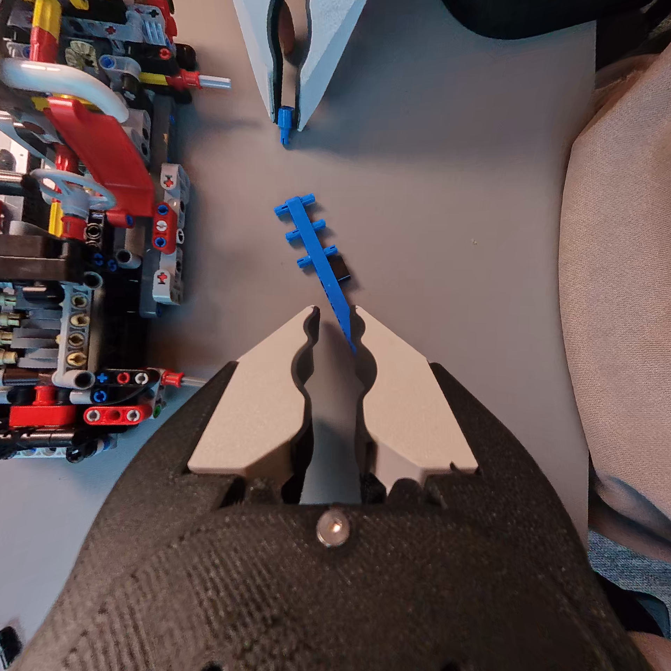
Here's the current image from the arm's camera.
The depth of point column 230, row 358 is 6 inches.
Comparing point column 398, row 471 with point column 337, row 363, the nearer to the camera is point column 398, row 471.
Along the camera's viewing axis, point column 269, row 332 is 6 inches out.
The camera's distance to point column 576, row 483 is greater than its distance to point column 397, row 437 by 4 inches.
